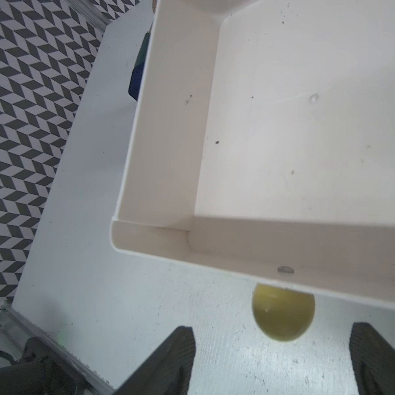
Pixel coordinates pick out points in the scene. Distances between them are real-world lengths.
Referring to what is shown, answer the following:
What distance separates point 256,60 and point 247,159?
0.071 meters

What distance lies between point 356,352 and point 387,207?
63mm

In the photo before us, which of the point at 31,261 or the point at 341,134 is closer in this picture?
the point at 341,134

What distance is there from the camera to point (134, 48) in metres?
0.543

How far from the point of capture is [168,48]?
0.164m

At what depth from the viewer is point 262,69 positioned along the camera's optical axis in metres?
0.152

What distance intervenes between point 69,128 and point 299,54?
26.00 inches

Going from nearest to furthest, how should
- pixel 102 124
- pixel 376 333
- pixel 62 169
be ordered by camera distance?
pixel 376 333 < pixel 102 124 < pixel 62 169

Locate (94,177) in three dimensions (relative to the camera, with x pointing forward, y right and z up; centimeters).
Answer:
(48.5, -18.2, 3.4)

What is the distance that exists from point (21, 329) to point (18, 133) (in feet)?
1.252

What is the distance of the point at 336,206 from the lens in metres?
0.102

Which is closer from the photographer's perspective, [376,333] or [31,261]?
[376,333]

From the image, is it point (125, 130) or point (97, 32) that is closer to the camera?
point (125, 130)

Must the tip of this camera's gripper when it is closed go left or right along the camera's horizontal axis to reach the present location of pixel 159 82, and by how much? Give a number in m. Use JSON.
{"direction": "left", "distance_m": 0.053}

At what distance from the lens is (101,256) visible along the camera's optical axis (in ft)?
1.282

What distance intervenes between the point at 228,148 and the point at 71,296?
38.0 cm

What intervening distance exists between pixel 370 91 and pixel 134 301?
32.2 centimetres

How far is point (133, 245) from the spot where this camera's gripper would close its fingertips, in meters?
0.087

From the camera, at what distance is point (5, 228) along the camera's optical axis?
0.608 metres

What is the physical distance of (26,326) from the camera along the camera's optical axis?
18.78 inches

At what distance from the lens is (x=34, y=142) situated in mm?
634

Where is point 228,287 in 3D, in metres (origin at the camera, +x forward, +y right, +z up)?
(0.216, 0.032, -0.084)

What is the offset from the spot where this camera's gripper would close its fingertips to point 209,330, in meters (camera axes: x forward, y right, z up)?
(0.131, -0.018, -0.069)

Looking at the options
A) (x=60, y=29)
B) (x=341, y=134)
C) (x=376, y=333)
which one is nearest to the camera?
(x=376, y=333)

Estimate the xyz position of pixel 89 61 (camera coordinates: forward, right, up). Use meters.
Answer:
(0.700, -0.269, 0.333)

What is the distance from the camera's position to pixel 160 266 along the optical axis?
11.53 inches

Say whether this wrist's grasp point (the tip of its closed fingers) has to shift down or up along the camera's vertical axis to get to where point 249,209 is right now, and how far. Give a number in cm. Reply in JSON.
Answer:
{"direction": "up", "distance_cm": 4.7}
